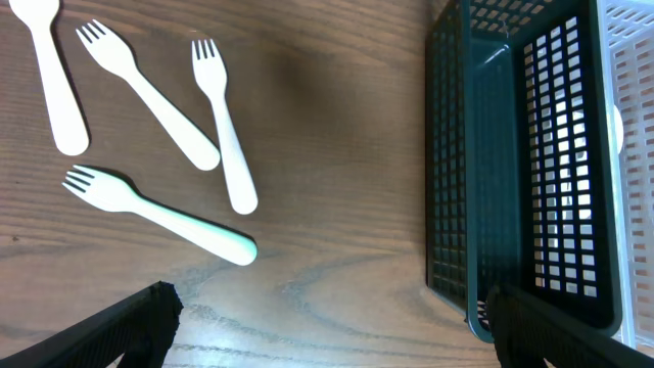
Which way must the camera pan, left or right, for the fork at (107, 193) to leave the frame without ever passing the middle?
right
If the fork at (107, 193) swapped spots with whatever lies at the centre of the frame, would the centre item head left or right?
left
